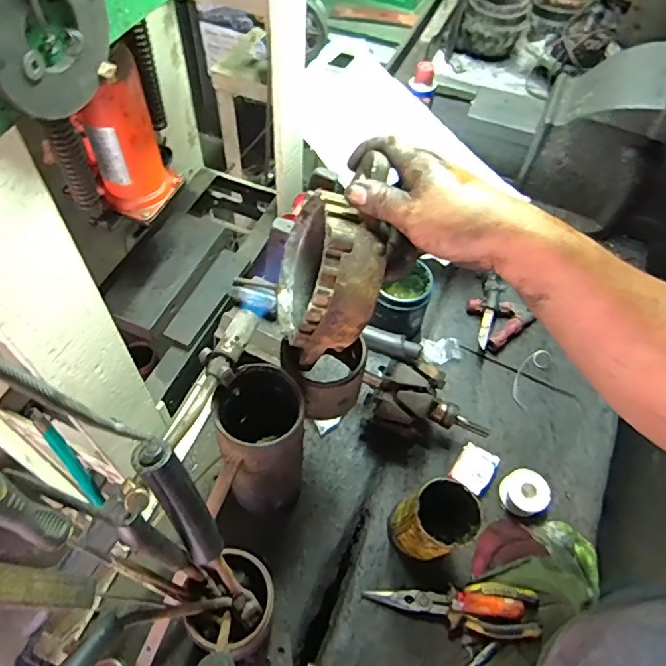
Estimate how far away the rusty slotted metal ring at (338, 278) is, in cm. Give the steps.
Edges: (353, 207), (301, 365)
Physical size ~ 15.7 cm
Apparent size = sqrt((353 - 301)**2 + (365 - 207)**2) = 166 px
Focal length ~ 520 px
Distance = focal length * physical size / apparent size = 520 * 15.7 / 166 = 49.2 cm
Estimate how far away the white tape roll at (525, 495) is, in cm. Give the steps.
Edges: (498, 492), (551, 492)
Physical size ~ 6.9 cm
Apparent size = 551 - 498 = 53 px
Distance = focal length * physical size / apparent size = 520 * 6.9 / 53 = 67.7 cm
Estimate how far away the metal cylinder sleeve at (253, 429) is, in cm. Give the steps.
Edges: (251, 363), (274, 512)
Physical size ~ 16.7 cm
Apparent size = sqrt((274 - 251)**2 + (512 - 363)**2) = 151 px
Distance = focal length * physical size / apparent size = 520 * 16.7 / 151 = 57.5 cm
